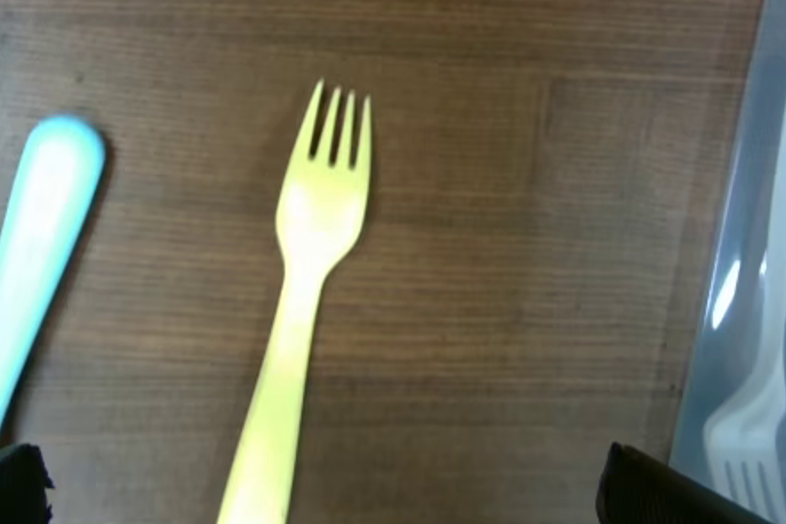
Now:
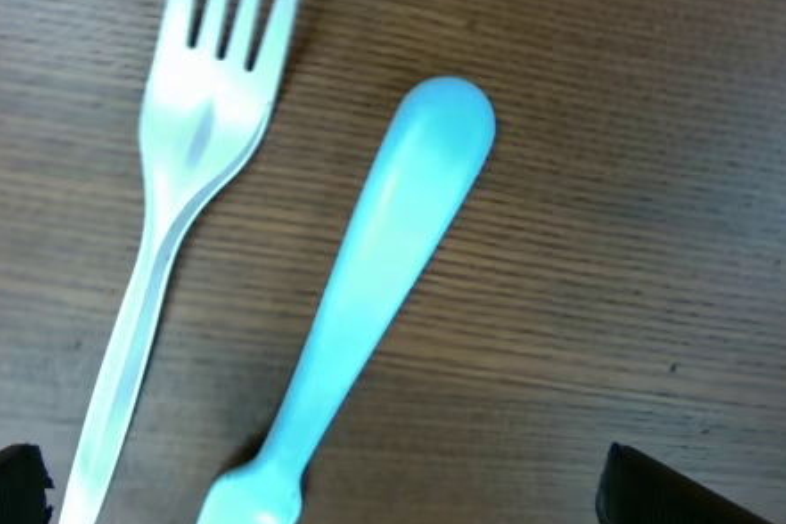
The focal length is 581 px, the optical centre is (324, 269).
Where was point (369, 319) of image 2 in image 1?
[31, 312]
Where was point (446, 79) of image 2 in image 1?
[60, 120]
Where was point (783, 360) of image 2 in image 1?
[392, 318]
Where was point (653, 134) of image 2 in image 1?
[236, 148]
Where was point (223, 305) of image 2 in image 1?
out of view
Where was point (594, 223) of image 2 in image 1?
[208, 220]
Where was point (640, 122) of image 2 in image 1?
[224, 140]
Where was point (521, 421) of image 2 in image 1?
[190, 394]
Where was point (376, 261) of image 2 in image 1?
[30, 263]
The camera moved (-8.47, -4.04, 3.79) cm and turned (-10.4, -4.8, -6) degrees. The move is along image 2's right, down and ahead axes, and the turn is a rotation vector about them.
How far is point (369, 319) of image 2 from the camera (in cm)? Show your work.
Same point in image 1: (31, 312)
Lens distortion: small
With the camera's turn undone = (31, 312) rotated by (10.4, 4.8, 6) degrees = (90, 179)
Parallax in x = 90 − 369 = -279 px
Pixels from centre = 90 − 324 = -234 px
Depth = (focal length × move right − pixels from centre × move ahead) / parallax = (581 × (-8.47) − (-234) × 3.79) / (-279) = (-4921.07 − (-886.86)) / (-279) = -4034.21 / (-279) = 14.5 cm
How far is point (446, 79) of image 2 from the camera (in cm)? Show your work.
Same point in image 1: (60, 120)
Lens distortion: small
With the camera's turn undone = (60, 120) rotated by (10.4, 4.8, 6) degrees = (124, -18)
Parallax in x = 124 − 446 = -322 px
Pixels from centre = 124 − 324 = -200 px
Depth = (focal length × move right − pixels from centre × move ahead) / parallax = (581 × (-8.47) − (-200) × 3.79) / (-322) = (-4921.07 − (-758)) / (-322) = -4163.07 / (-322) = 12.9 cm
